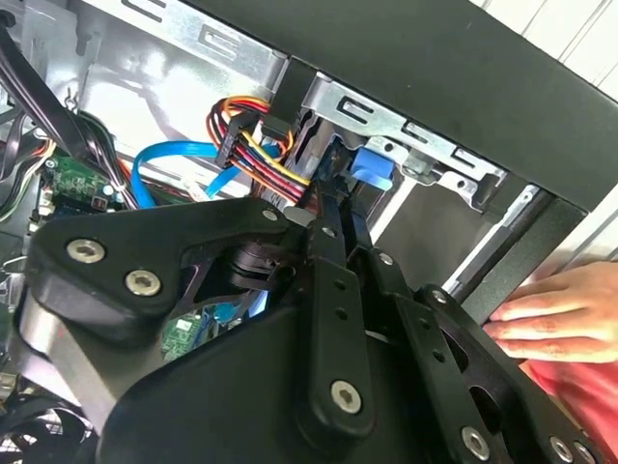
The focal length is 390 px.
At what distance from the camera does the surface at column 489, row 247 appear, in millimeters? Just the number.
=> 165
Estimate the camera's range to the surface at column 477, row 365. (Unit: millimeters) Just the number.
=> 100
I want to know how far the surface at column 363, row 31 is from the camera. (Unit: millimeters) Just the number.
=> 113
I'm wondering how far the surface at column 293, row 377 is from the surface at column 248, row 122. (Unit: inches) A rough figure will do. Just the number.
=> 4
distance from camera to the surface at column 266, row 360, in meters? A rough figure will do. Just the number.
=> 0.07
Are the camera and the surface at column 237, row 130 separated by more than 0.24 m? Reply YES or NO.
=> NO
